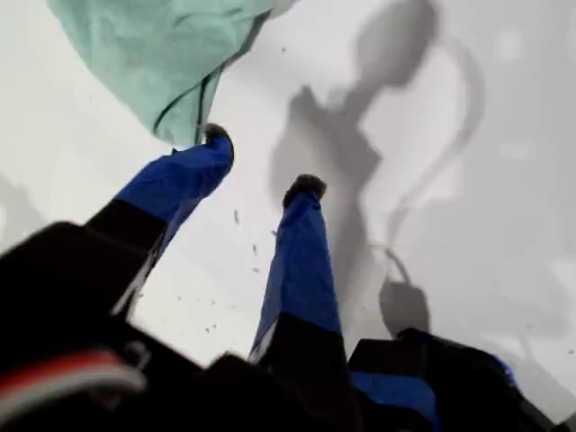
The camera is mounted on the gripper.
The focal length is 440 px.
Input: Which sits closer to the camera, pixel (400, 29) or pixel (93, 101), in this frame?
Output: pixel (400, 29)
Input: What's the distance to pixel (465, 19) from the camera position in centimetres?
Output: roughly 23.4 centimeters
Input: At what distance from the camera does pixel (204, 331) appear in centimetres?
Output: roughly 37.6 centimeters
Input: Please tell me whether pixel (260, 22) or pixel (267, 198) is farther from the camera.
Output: pixel (267, 198)
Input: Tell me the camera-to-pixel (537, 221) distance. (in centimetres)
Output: roughly 24.8 centimeters
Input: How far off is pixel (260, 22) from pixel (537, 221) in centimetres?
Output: roughly 20.5 centimeters
